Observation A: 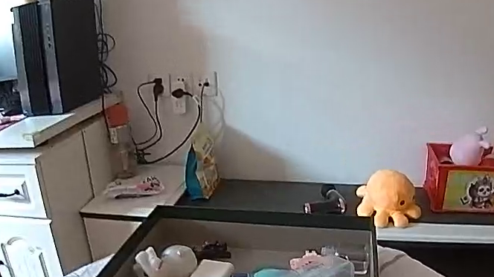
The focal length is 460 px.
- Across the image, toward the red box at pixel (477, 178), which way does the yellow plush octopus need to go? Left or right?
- right
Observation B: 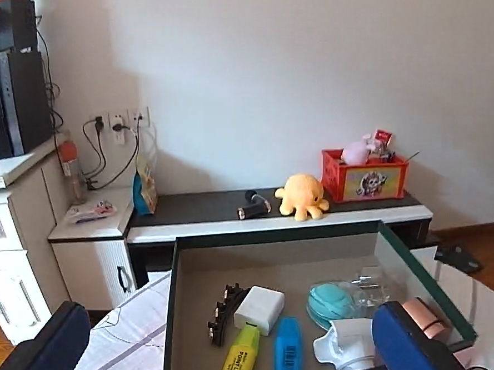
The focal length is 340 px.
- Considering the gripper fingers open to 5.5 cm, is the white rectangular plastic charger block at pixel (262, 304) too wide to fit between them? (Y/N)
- N
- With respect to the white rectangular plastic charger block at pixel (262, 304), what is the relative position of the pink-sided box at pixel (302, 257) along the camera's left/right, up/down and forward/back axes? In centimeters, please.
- 6.3 cm to the right, then 3.6 cm up, then 9.6 cm forward
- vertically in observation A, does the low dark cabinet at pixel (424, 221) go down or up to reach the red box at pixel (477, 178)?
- up
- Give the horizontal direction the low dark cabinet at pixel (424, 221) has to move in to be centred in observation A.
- left
